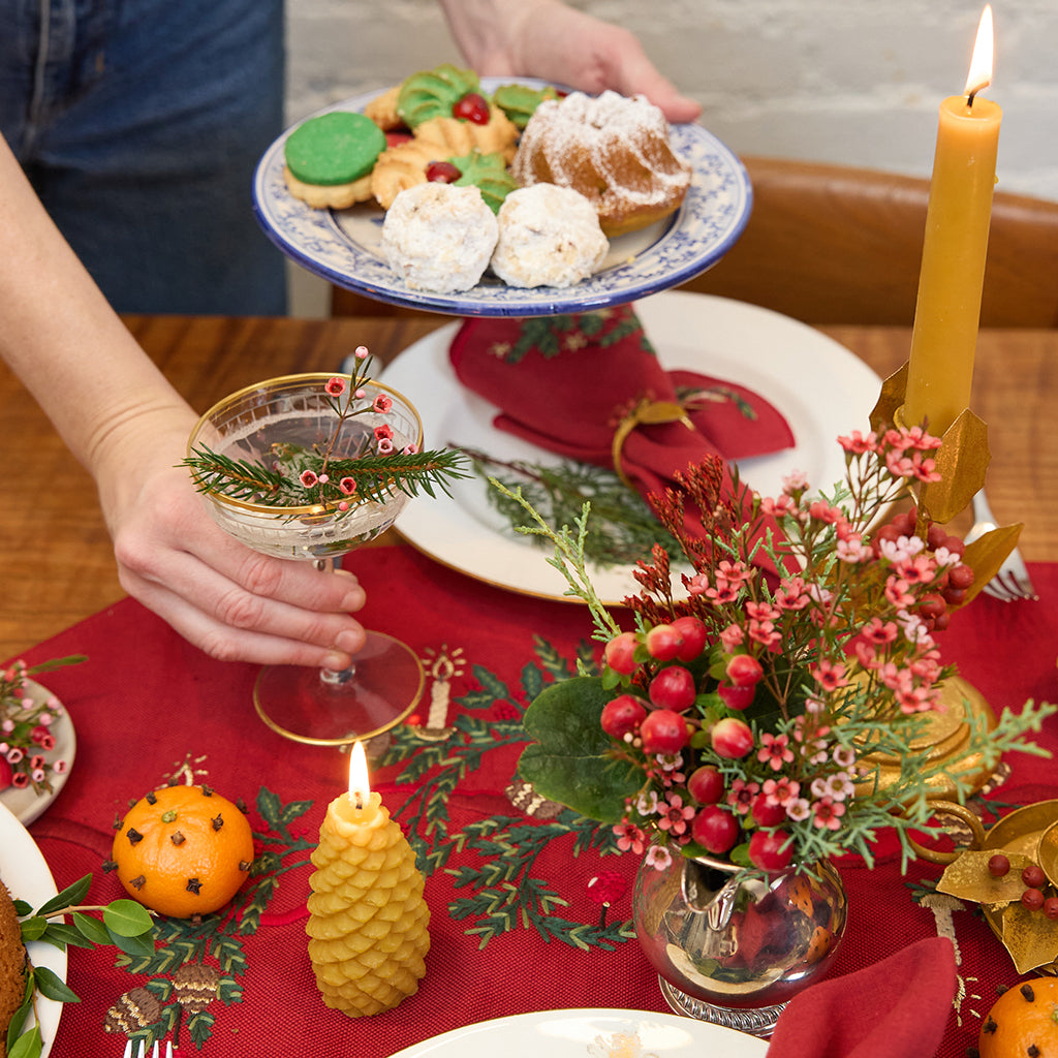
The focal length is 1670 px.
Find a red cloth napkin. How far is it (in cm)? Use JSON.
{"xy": [602, 387], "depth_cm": 86.3}
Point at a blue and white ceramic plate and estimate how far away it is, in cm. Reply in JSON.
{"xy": [613, 284], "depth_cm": 76.4}
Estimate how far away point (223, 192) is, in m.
1.154
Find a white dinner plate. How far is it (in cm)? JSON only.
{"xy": [677, 342], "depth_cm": 95.9}
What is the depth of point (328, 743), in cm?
73.3
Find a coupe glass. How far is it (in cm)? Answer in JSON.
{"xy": [317, 543], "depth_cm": 67.2}
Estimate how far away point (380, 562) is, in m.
0.829
